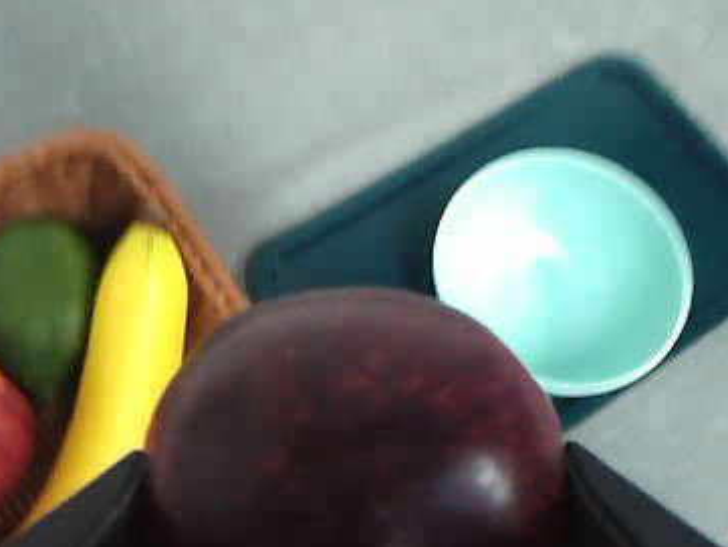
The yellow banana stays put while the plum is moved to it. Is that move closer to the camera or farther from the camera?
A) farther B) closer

A)

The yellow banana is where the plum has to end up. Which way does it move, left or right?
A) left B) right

A)

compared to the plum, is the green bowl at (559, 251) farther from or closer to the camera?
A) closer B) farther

B)

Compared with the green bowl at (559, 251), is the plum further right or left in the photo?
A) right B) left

B)

